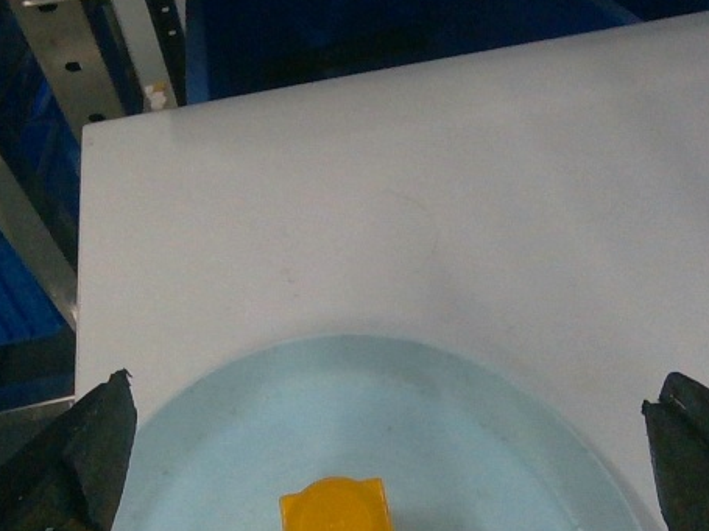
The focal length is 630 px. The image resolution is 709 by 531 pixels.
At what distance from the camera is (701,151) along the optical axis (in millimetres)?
323

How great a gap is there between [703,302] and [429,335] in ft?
0.380

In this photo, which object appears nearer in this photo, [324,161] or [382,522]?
[382,522]

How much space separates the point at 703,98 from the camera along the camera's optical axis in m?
0.349

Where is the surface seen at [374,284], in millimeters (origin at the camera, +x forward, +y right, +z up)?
(275, 8, -8)

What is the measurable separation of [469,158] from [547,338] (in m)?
0.110

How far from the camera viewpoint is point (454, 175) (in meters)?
0.316

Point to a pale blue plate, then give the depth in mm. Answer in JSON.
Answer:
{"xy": [507, 422], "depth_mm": 222}

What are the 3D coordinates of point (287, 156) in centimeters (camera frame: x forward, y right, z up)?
(32.8, -3.6, 5.7)

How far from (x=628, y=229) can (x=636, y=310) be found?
0.046 meters

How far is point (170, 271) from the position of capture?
28.3 cm

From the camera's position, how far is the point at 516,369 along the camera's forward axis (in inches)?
9.72

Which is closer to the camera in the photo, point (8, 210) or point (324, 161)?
point (324, 161)

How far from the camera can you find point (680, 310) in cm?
26.3

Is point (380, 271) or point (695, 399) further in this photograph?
point (380, 271)

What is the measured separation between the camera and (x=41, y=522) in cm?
7.4

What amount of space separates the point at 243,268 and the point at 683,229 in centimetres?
20.1

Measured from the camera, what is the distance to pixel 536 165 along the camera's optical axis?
31.8 cm
